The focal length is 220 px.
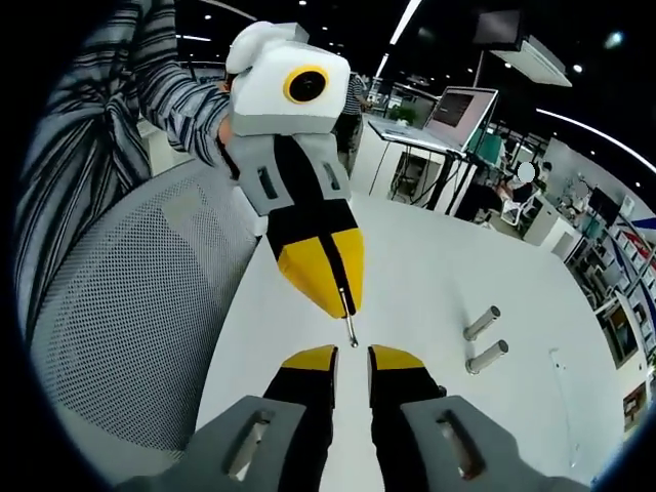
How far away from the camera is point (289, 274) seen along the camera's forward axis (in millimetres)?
109

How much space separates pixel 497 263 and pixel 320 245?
1.692ft

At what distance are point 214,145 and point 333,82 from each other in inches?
4.60

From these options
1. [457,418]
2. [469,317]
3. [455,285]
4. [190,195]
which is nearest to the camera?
[457,418]

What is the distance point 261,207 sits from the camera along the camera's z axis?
0.108 meters

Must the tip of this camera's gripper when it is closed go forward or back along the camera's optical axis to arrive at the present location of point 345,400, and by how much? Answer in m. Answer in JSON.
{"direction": "forward", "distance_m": 0.057}

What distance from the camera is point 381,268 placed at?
1.134ft

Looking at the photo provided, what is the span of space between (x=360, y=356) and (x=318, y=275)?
163 millimetres

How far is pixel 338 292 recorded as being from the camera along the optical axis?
11.1 centimetres

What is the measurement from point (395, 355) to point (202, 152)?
9.27 inches

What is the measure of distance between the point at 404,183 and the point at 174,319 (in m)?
2.666

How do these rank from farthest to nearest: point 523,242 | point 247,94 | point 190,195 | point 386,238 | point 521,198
point 521,198, point 523,242, point 386,238, point 190,195, point 247,94

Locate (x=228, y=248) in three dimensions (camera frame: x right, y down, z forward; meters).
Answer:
(-0.165, -0.003, 0.285)

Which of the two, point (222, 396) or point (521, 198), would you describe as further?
point (521, 198)

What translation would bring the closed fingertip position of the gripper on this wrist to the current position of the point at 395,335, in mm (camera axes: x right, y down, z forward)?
(64, 45, 128)

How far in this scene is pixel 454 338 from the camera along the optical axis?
260mm

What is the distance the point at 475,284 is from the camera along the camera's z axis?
1.182 feet

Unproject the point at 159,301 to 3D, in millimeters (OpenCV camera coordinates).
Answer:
(-195, 55, 166)

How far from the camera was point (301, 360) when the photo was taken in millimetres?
91

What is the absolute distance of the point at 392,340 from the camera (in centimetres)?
24.8

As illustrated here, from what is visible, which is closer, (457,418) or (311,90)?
(457,418)

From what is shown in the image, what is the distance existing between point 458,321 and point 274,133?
334mm

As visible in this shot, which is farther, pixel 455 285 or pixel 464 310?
pixel 455 285

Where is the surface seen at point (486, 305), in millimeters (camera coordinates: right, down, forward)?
(263, 100, 320)

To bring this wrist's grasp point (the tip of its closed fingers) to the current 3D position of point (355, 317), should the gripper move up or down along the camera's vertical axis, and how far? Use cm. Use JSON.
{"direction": "down", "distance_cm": 2.2}

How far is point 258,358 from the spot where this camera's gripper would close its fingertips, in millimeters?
129

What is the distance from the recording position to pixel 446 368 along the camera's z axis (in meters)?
0.224
